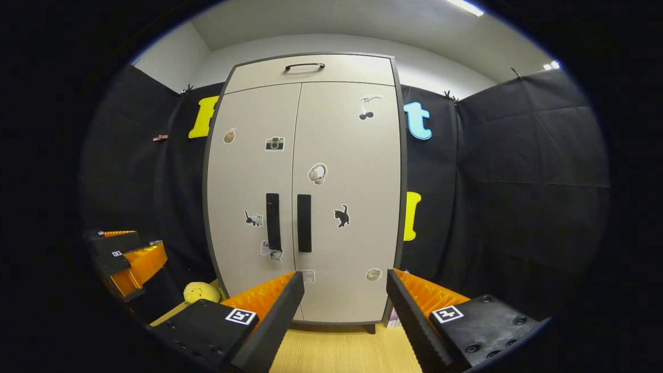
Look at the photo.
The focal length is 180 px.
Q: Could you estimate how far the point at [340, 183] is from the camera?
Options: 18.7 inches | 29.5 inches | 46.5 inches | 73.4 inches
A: 18.7 inches
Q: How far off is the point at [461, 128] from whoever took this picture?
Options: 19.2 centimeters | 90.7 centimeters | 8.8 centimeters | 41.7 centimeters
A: 90.7 centimeters
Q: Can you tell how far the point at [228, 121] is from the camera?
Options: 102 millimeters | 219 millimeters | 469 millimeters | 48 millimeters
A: 469 millimeters
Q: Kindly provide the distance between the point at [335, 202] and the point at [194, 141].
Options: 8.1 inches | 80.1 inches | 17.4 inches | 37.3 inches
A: 37.3 inches
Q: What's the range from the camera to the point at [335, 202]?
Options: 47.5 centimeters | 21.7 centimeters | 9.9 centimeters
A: 47.5 centimeters
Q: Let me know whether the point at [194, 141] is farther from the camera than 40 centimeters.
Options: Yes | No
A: Yes
